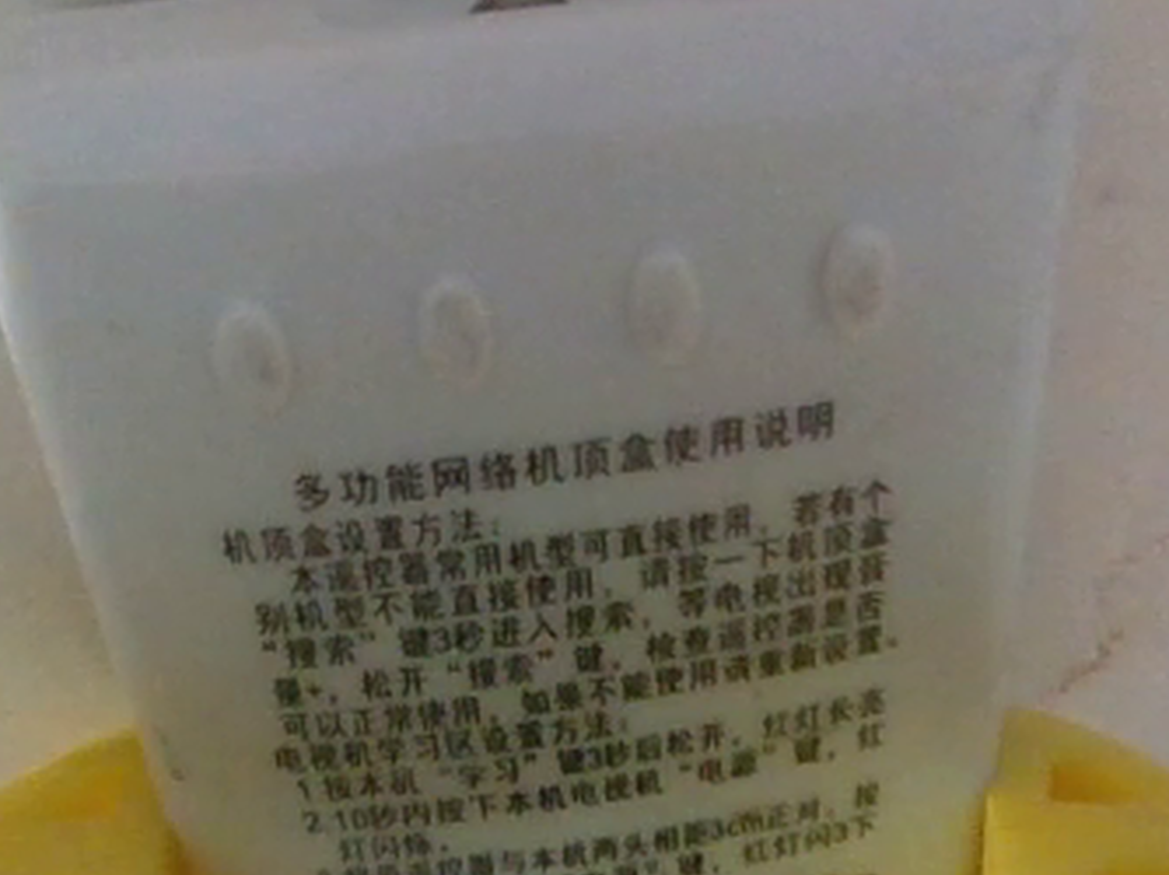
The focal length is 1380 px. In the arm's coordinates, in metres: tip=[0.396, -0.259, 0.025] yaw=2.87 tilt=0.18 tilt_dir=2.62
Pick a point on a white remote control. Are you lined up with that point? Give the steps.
White remote control: pixel (530, 362)
Going straight down, the gripper lands at: (588, 800)
Offset right in the picture ≈ -0.005 m
Offset up in the picture ≈ 0.044 m
Picture right, in the arm's axes = (cos(yaw), sin(yaw)) = (cos(2.87), sin(2.87)) = (-0.963, 0.268)
Picture up, in the arm's axes = (-sin(yaw), cos(yaw)) = (-0.268, -0.963)
Move = offset right × picture right + offset up × picture up = -0.005 × (-0.963, 0.268) + 0.044 × (-0.268, -0.963) = (-0.007, -0.044) m
Target = tip + move = (0.396, -0.259) + (-0.007, -0.044) = (0.389, -0.303) m
Length of the move = √((-0.007)² + (-0.044)²) = 0.045 m
Lined up (within 0.02 m)? 0.045 ≥ 0.02, so no
